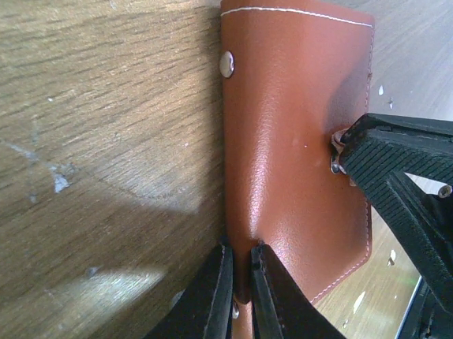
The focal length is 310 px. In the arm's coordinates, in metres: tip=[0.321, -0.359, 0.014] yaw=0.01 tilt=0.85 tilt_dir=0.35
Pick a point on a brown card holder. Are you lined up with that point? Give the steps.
Brown card holder: pixel (296, 88)
Where the gripper would land, going straight down: (240, 264)
Error right in the image ≈ 0.012 m
Error up in the image ≈ 0.053 m
Image right, in the arm's axes = (cos(yaw), sin(yaw)) = (cos(0.01), sin(0.01)) = (1.000, 0.010)
Image up, in the arm's axes = (-sin(yaw), cos(yaw)) = (-0.010, 1.000)
Move = error right · image right + error up · image up = 0.012 · (1.000, 0.010) + 0.053 · (-0.010, 1.000) = (0.011, 0.053) m
Goal = tip + move = (0.321, -0.359) + (0.011, 0.053) = (0.332, -0.306) m
Length of the move = √(0.011² + 0.053²) = 0.054 m
Lined up (within 0.02 m)? 0.054 ≥ 0.02, so no
